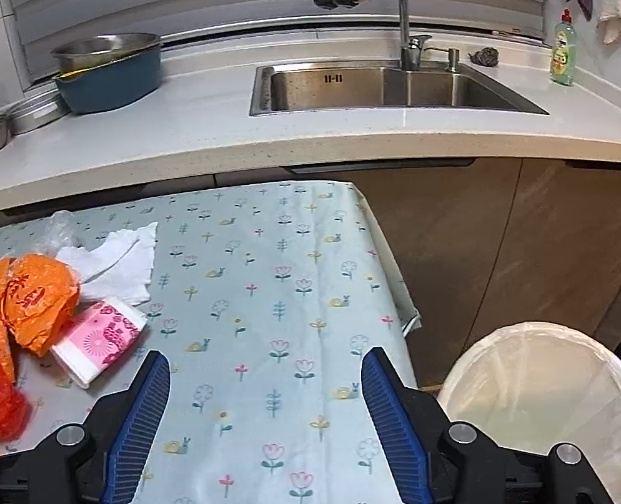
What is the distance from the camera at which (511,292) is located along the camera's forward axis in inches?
30.76

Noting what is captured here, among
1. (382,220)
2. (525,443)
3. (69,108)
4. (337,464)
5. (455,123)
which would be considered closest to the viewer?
(337,464)

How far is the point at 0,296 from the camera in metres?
0.30

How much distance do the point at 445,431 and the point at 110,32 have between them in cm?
120.6

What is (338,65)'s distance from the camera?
0.92 metres

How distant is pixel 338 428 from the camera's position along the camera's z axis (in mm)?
263

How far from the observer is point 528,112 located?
2.094 ft

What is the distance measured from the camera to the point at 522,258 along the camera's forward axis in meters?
0.72

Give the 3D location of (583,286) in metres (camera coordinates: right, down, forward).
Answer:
(0.700, 0.081, 0.807)

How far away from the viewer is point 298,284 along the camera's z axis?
0.39m

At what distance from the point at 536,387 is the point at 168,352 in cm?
40.6

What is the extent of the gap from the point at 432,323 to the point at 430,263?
182 mm

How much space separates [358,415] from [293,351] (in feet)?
0.27

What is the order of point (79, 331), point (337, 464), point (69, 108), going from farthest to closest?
point (69, 108) → point (79, 331) → point (337, 464)

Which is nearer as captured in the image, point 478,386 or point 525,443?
point 478,386

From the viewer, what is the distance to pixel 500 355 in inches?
14.05

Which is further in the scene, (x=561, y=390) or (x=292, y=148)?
(x=292, y=148)

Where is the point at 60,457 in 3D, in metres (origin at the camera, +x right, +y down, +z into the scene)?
(-0.051, 0.043, 0.060)

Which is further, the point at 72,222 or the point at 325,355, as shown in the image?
the point at 72,222

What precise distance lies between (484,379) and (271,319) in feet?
0.79

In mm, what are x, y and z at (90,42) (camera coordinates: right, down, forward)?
(-540, -545, 767)

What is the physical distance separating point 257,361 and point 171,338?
87 mm

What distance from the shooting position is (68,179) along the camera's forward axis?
51.1 centimetres
